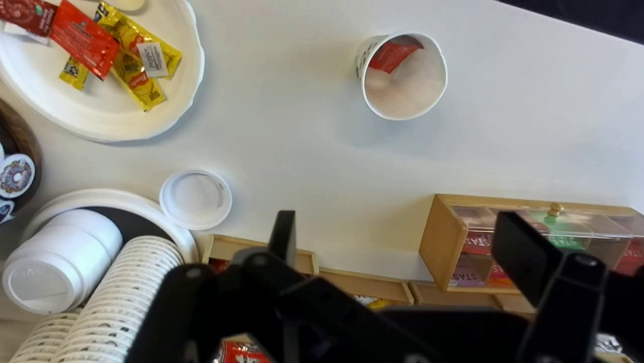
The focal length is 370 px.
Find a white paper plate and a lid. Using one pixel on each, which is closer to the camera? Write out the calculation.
White paper plate: pixel (100, 121), depth ≈ 44.7 cm
Lid: pixel (195, 199), depth ≈ 50.7 cm
Depths: 44.7 < 50.7
Answer: white paper plate
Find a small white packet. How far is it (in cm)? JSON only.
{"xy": [152, 59], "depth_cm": 42.5}
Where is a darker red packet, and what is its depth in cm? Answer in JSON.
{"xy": [27, 16], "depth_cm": 38.5}
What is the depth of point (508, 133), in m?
0.530
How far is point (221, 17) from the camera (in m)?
0.421
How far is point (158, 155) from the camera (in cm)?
48.4
